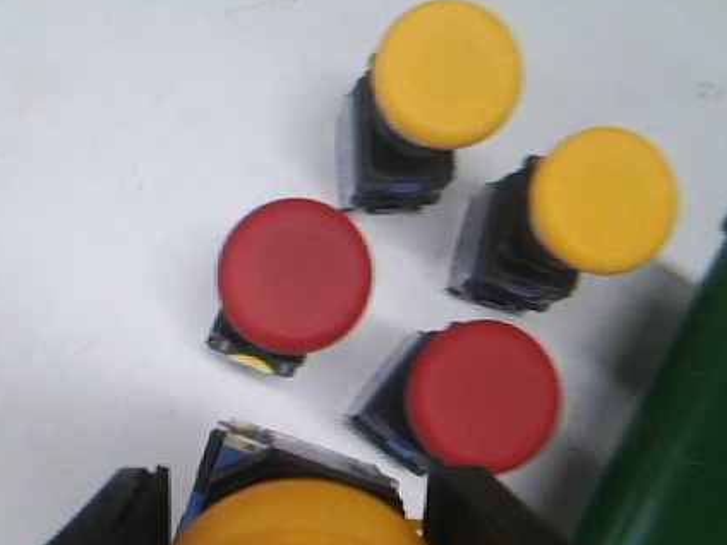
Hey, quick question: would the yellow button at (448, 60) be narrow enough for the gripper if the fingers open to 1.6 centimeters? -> no
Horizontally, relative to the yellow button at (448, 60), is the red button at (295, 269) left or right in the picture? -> left
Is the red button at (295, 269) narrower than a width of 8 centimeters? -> yes
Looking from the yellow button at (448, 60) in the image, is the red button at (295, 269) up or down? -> down
